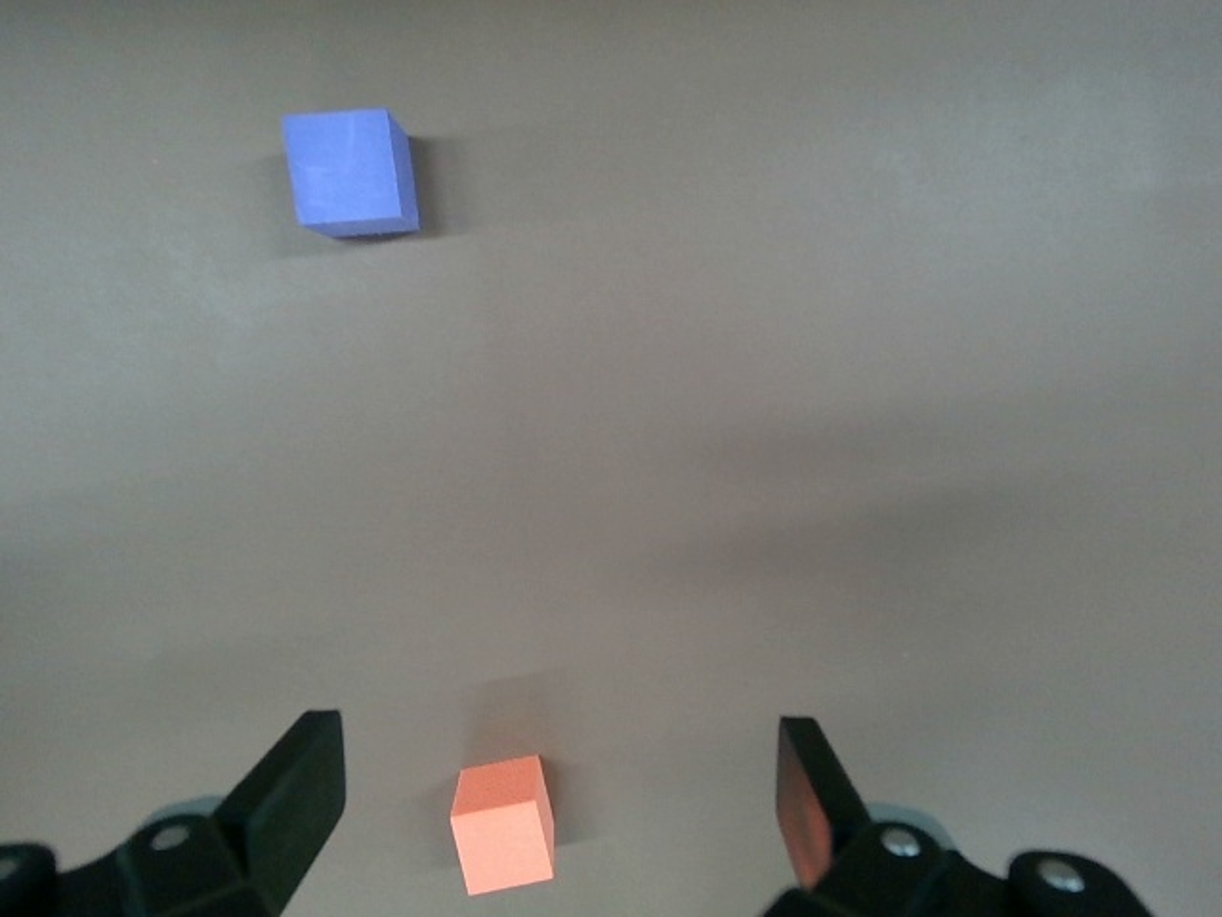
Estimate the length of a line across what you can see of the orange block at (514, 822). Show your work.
True size ≈ 7.0 cm
Opposite edges: (452, 835), (551, 815)
Apparent size = sqrt((551 - 452)^2 + (835 - 815)^2) = 101 px
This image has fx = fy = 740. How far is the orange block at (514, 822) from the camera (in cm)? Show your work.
Distance from the camera = focal length * true size / apparent size = 740 * 7.0 / 101 = 51.3 cm
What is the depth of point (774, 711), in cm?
57.2
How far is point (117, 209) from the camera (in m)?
0.466
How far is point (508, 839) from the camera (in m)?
0.510
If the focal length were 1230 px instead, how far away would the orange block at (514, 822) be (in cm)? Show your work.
Distance from the camera = focal length * true size / apparent size = 1230 * 7.0 / 101 = 85.2 cm
